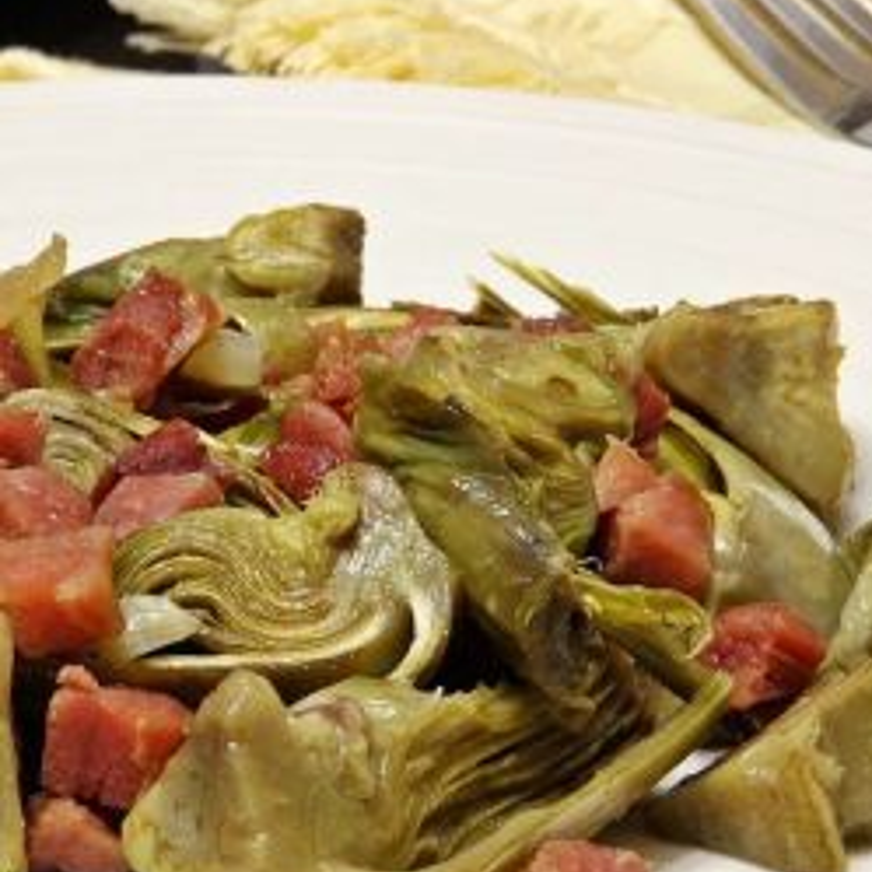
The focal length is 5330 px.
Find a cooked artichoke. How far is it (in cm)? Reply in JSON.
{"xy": [390, 796], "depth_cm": 43.5}
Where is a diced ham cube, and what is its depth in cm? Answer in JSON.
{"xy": [106, 740], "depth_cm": 44.1}
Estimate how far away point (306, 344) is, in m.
0.512
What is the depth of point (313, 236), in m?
0.531
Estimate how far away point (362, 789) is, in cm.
43.4
